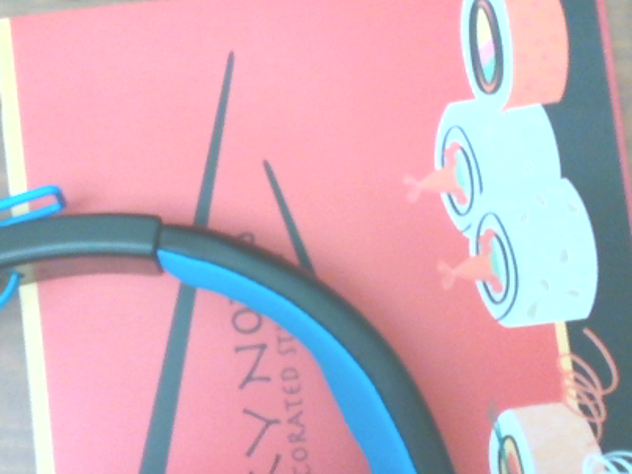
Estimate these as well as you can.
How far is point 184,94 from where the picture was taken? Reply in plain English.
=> Looking through the camera, point 184,94 is about 20.8 cm away.
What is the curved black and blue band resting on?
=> The red cover
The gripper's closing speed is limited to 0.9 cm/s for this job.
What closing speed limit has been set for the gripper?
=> The closing speed limit is 0.9 cm/s.
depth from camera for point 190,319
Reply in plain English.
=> From the look of it, point 190,319 is 20.2 cm from the camera.
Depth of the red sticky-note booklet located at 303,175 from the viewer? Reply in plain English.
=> The red sticky-note booklet located at 303,175 has a depth from the camera of 20.7 cm.
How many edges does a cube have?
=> Twelve edges
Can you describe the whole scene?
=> A red cover printed with chopsticks, sushi rolls and partly hidden lettering lies on a wooden-looking surface. A curved black band with a blue inner side lies across it, and part of a thin blue loop shows at the left edge.
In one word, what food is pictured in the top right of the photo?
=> Sushi
